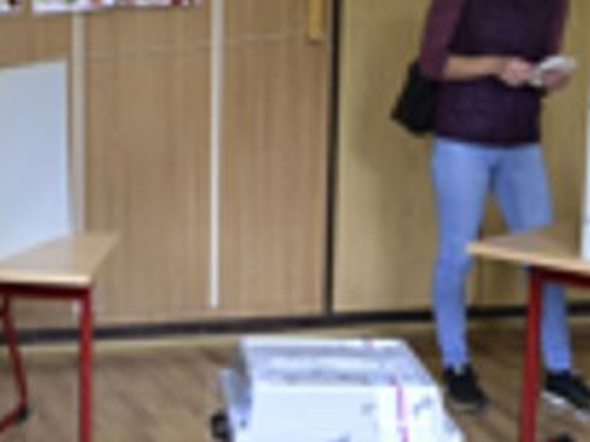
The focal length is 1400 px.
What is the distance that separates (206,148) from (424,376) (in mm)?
2404

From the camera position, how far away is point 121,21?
4754 millimetres

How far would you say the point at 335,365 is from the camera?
2643 millimetres

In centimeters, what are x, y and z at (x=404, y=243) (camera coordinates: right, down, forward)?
(38, 8, 516)

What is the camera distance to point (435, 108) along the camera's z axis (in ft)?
13.8

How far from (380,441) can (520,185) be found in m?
1.87

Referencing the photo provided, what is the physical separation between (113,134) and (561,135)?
5.31ft

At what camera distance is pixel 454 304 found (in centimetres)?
435

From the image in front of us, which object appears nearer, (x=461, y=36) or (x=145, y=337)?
(x=461, y=36)

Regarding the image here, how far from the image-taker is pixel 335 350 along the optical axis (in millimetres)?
2769

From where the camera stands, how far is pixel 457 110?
13.6ft

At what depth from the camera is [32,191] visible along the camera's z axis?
3.44 metres

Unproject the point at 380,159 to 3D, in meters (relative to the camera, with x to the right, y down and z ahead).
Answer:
(0.29, -0.22, 5.07)

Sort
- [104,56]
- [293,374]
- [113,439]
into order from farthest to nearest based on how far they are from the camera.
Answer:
[104,56] > [113,439] > [293,374]

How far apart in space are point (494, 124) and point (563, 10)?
15.4 inches

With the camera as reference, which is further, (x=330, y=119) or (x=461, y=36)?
(x=330, y=119)

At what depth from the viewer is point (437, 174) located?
14.0 feet

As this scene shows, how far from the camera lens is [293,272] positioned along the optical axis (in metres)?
5.09

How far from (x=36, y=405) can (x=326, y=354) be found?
70.3 inches

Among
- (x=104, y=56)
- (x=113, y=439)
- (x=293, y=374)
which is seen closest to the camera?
(x=293, y=374)

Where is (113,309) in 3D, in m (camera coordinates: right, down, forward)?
(-0.63, 0.31, 4.92)

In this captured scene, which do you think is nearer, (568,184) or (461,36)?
(461,36)

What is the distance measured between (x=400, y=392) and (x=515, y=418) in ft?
6.19
